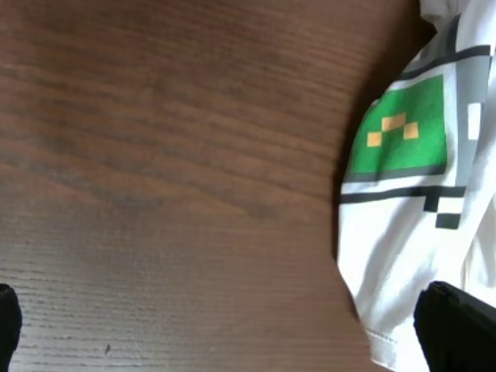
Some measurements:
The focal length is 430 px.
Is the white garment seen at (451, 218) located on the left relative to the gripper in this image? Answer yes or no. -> No
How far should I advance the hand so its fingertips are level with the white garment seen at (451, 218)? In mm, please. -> 127 millimetres
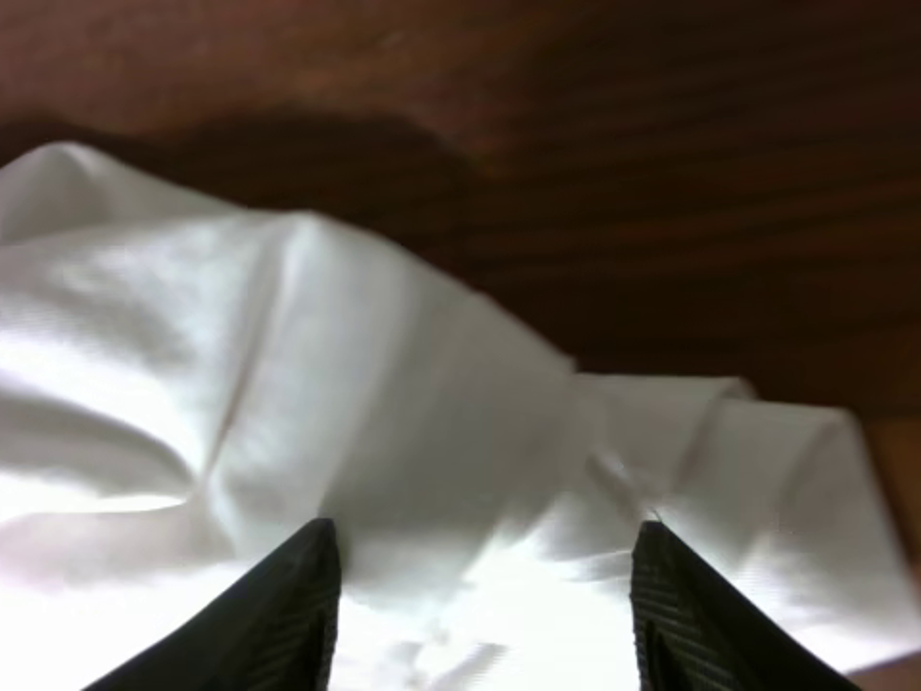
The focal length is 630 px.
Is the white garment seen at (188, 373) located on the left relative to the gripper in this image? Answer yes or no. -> Yes
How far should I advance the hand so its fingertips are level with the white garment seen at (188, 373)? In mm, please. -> 22 millimetres
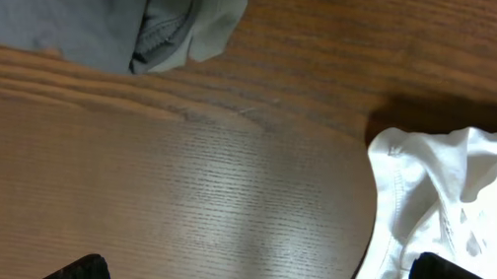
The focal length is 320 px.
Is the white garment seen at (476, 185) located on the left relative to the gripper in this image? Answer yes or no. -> No
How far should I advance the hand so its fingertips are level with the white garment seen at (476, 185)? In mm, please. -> 108 millimetres
